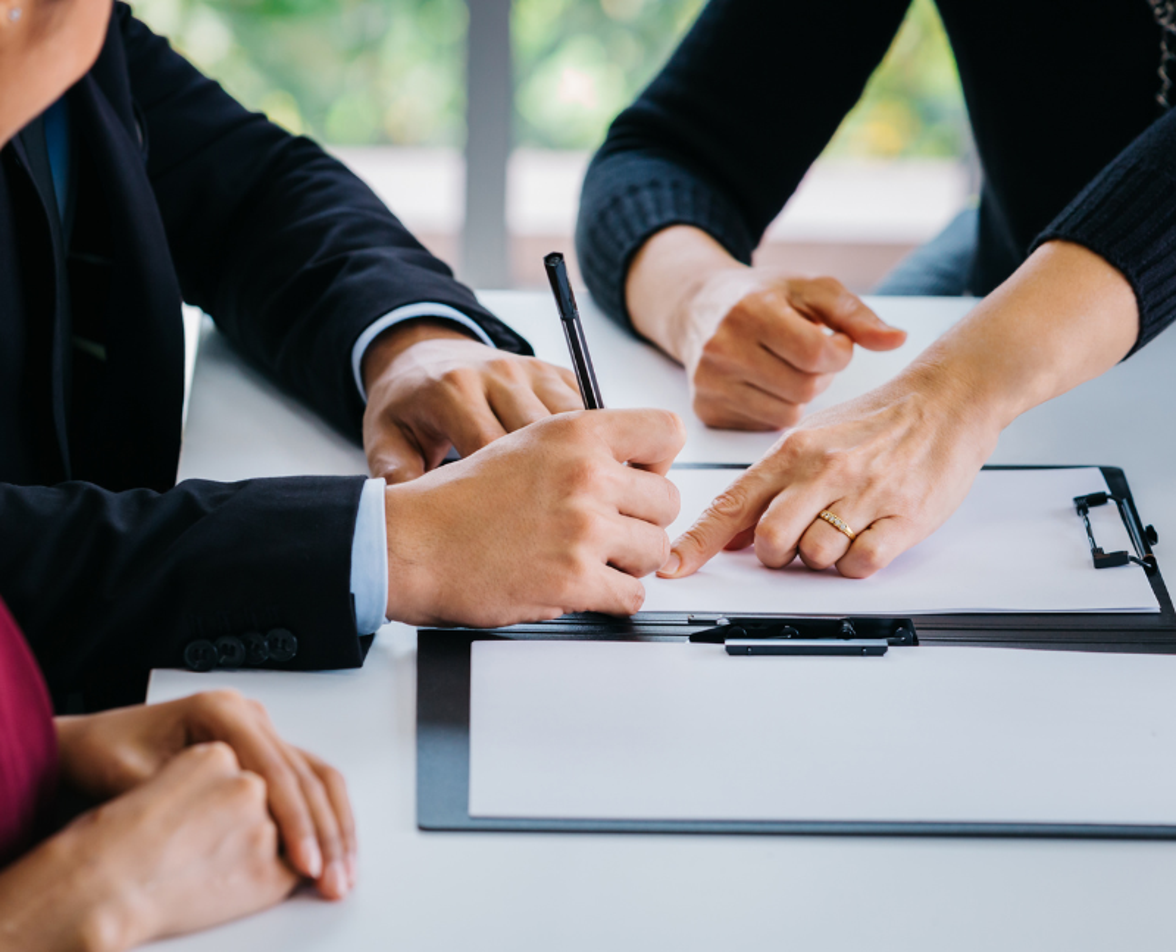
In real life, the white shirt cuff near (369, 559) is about 6.7 centimeters long.
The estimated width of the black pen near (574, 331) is 0.9 centimeters.
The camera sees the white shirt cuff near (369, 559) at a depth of 79.2 centimeters.
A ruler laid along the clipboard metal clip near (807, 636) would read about 9.9 centimeters.
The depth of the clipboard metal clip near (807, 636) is 80.7 centimeters.
